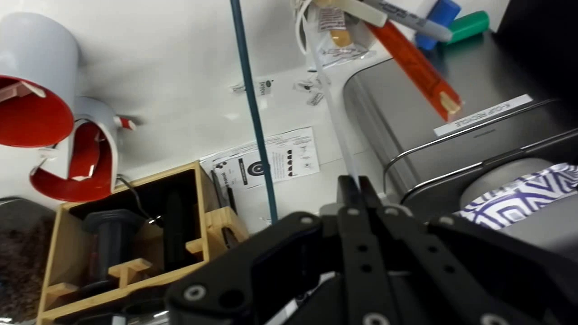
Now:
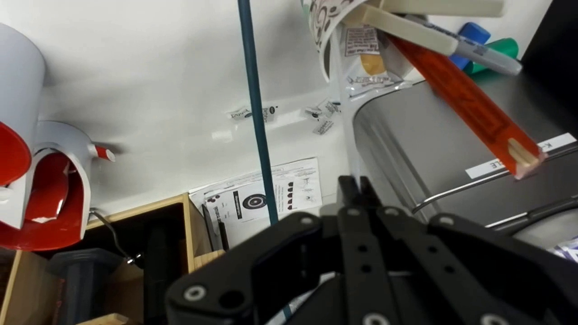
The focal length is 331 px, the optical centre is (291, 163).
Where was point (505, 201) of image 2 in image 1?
[465, 154]
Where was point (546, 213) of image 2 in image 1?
[498, 162]
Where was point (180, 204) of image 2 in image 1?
[192, 170]
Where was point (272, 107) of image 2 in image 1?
[268, 81]
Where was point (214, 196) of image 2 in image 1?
[221, 162]
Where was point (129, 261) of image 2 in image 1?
[150, 221]
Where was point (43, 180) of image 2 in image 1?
[80, 145]
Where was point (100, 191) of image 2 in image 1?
[124, 159]
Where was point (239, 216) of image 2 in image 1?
[245, 182]
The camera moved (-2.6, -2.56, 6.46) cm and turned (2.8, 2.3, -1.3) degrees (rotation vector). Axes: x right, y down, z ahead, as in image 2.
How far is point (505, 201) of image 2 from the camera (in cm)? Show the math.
In image 1: (465, 154)
Lens distortion: small
Corrected for the turn = (465, 154) rotated by (-2.8, -2.3, 1.3) degrees = (448, 174)
Disparity in x = 448 − 505 = -57 px
Pixels from centre = 448 − 291 = 157 px
Depth = (focal length × move right − pixels from centre × move ahead) ÷ disparity = (331 × (-2.6) − 157 × 6.46) ÷ (-57) = (-860.6 − 1014.22) ÷ (-57) = -1874.82 ÷ (-57) = 32.9 cm
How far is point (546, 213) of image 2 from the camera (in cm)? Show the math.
In image 1: (498, 162)
Lens distortion: small
Corrected for the turn = (498, 162) rotated by (-2.8, -2.3, 1.3) degrees = (480, 182)
Disparity in x = 480 − 546 = -66 px
Pixels from centre = 480 − 291 = 189 px
Depth = (focal length × move right − pixels from centre × move ahead) ÷ disparity = (331 × (-2.6) − 189 × 6.46) ÷ (-66) = (-860.6 − 1220.94) ÷ (-66) = -2081.54 ÷ (-66) = 31.5 cm
